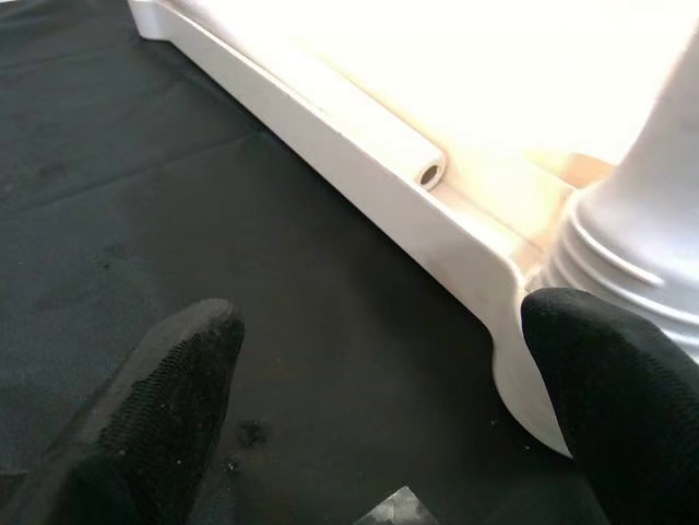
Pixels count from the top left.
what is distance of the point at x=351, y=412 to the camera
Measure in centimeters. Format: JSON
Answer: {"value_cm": 15.4}
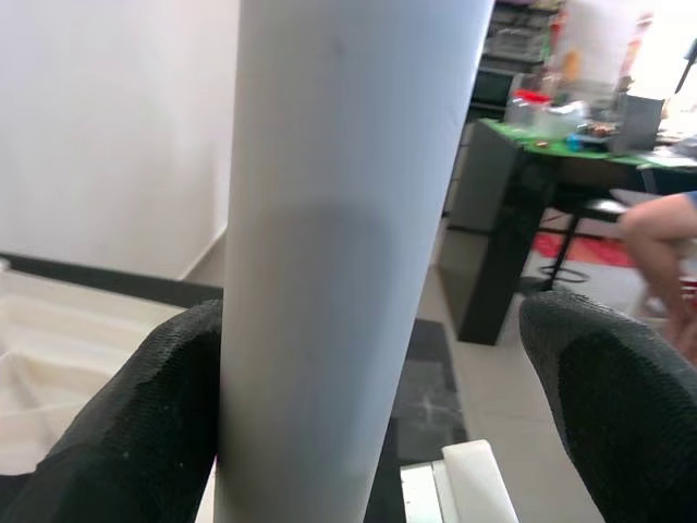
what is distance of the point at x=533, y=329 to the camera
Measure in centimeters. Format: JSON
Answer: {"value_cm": 9.0}
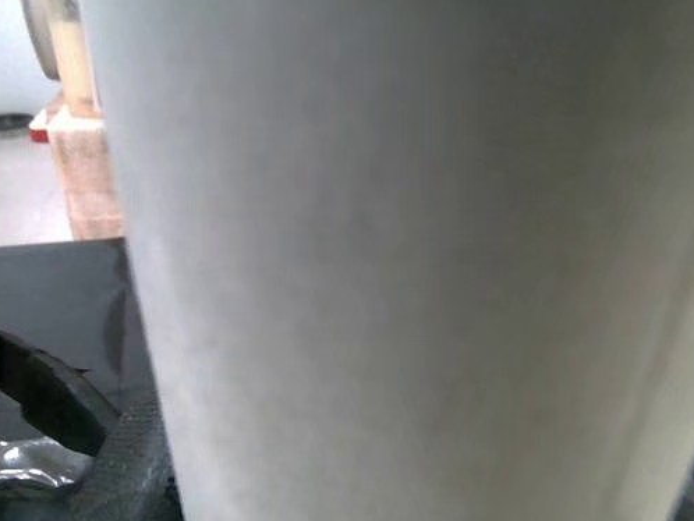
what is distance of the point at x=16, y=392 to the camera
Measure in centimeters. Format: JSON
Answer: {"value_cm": 18.8}
